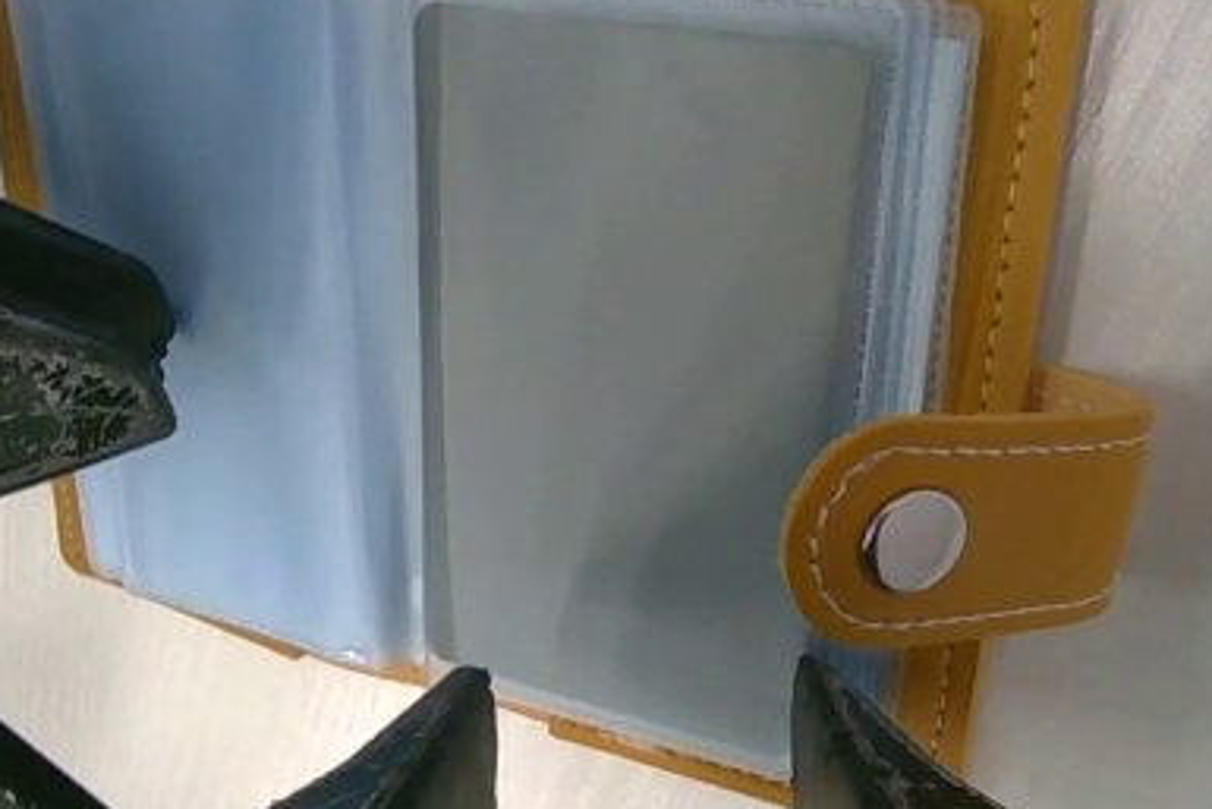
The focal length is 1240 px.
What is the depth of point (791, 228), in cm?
13.1
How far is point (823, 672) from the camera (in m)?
0.14
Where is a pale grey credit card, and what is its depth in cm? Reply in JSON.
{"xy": [637, 196], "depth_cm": 13.8}
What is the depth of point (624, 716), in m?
0.17
